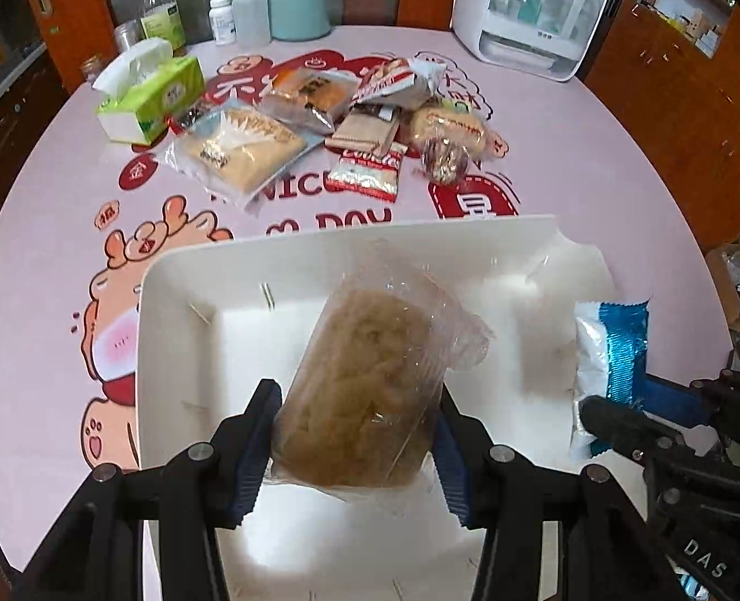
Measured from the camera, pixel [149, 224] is 28.5 centimetres away.
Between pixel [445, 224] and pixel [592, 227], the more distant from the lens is pixel [592, 227].
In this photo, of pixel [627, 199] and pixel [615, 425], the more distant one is pixel [627, 199].
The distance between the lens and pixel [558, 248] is 25.2 centimetres.
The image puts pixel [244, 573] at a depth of 17.3 centimetres.
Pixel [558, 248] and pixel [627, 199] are 29.0 centimetres apart.
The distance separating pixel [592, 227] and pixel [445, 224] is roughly 26.6 centimetres.
